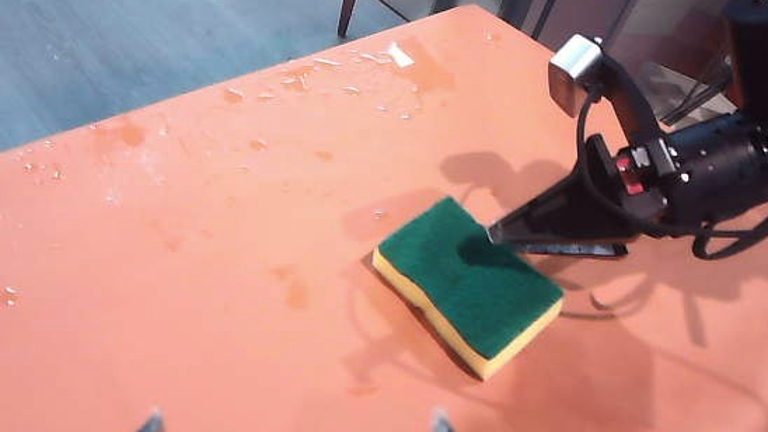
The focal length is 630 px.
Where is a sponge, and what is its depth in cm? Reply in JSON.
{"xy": [468, 285], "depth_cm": 39.9}
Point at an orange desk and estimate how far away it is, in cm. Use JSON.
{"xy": [180, 312], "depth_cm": 37.6}
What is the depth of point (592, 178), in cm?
36.0
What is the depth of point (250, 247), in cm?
42.0
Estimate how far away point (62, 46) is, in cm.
162.1
